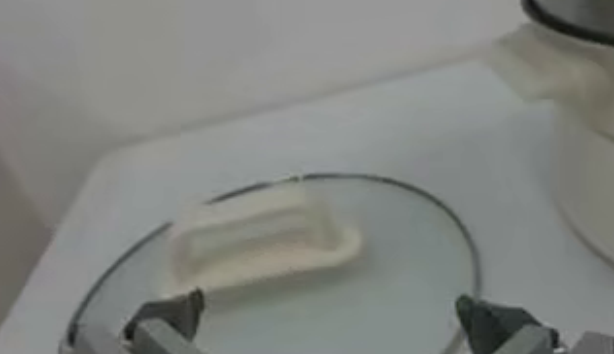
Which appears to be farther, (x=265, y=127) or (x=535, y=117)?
(x=265, y=127)

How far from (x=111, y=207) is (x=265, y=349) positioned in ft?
0.924

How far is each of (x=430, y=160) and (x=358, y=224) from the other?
0.323ft

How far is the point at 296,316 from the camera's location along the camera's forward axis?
0.412m

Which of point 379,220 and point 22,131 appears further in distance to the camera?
point 22,131

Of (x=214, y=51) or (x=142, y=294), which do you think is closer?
(x=142, y=294)

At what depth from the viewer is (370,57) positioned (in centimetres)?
70.8

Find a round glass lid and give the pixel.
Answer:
(286, 246)

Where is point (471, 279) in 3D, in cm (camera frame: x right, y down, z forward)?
(10.2, 6.3, 40.0)

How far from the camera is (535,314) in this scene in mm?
364

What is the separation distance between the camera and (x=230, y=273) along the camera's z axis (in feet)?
1.353

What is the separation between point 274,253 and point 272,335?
51mm

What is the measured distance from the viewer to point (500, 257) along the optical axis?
412 mm

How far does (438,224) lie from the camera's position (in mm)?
457

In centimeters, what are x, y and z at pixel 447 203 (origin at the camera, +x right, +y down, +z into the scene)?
(10.5, 1.9, 47.8)

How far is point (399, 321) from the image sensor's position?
1.266 ft

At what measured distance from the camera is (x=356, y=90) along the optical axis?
0.703 m

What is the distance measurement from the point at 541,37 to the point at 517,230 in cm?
14.4
